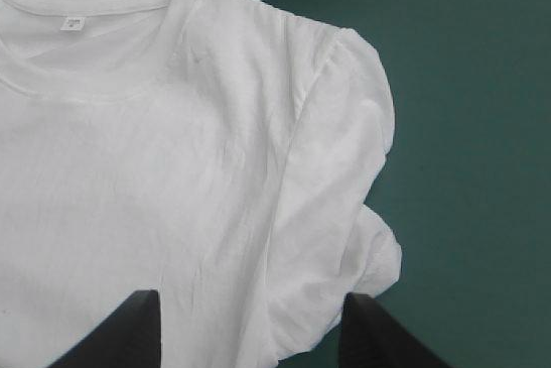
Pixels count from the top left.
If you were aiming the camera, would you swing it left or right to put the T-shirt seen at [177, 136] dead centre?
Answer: Left
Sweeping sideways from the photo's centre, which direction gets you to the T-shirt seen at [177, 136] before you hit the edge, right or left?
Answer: Left
